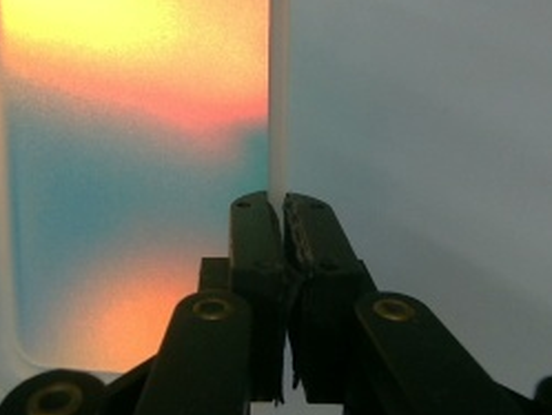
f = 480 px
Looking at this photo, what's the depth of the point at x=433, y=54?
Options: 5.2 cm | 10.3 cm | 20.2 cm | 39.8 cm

20.2 cm

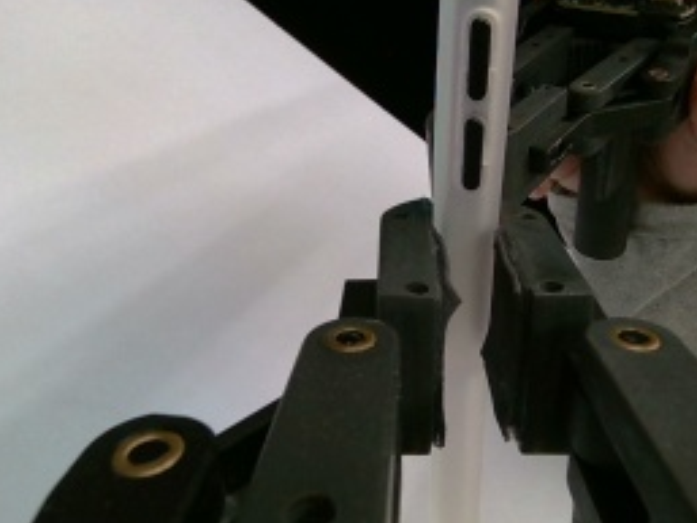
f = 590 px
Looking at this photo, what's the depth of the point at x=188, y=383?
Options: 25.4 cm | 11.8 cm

25.4 cm

